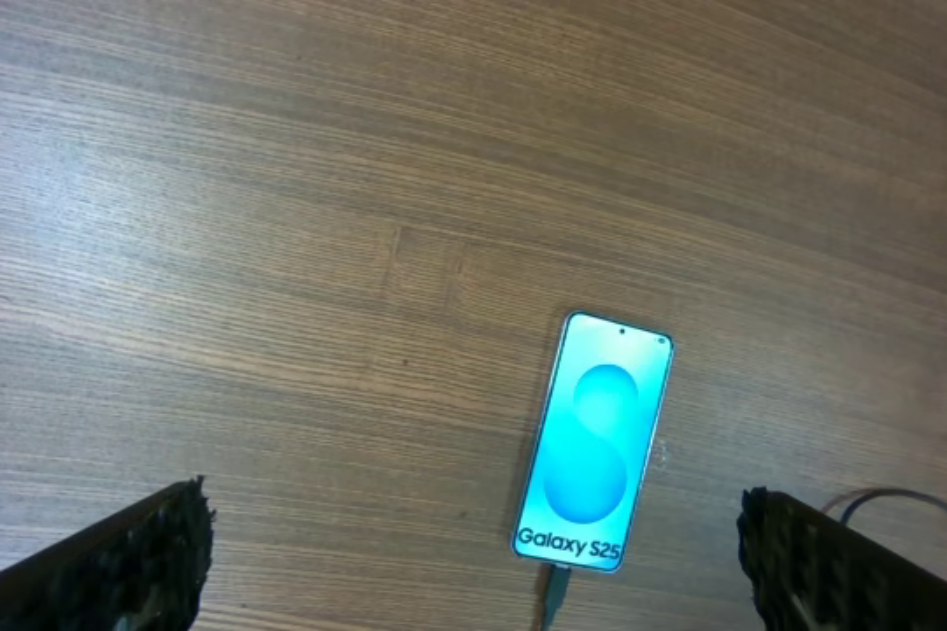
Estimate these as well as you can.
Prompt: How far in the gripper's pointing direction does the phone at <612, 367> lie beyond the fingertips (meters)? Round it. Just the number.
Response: 0.22

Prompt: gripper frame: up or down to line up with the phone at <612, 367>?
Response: down

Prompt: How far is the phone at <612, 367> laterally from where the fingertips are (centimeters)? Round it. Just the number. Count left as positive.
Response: -7

